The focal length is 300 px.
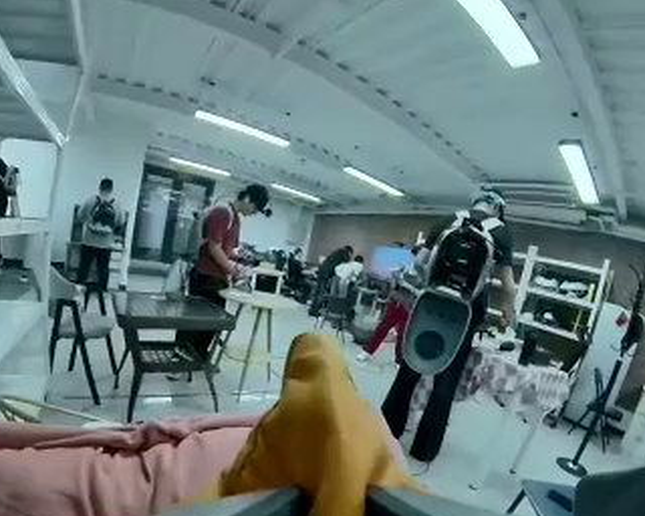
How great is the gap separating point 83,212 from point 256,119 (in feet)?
8.888

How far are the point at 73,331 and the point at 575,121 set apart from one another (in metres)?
4.121

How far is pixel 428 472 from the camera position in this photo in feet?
4.783

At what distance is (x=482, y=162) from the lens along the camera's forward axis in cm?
386.8

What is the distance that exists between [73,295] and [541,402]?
2.782 metres

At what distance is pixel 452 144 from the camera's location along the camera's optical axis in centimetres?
370.2

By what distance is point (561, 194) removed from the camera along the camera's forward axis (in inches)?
138.56

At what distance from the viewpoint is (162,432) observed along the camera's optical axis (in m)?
0.271

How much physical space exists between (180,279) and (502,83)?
304.1cm

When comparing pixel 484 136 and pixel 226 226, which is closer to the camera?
pixel 226 226

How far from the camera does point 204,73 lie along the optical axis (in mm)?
3242

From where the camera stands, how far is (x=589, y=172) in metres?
2.304

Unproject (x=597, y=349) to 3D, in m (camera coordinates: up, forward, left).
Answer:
(-0.874, 2.716, -3.227)

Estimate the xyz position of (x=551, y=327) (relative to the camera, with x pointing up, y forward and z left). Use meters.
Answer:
(-0.732, 3.232, -2.887)

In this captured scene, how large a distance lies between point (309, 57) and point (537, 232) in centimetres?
393.6

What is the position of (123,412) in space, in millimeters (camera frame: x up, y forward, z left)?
(-850, 1444, 1193)

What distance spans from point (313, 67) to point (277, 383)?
9.076 ft

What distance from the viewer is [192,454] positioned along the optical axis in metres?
0.257

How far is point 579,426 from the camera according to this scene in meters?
2.546

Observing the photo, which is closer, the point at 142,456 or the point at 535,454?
the point at 142,456

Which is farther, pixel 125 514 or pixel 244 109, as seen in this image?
pixel 244 109

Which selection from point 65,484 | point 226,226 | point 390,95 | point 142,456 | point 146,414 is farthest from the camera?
point 390,95

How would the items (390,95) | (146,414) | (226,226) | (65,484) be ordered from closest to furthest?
1. (65,484)
2. (146,414)
3. (226,226)
4. (390,95)
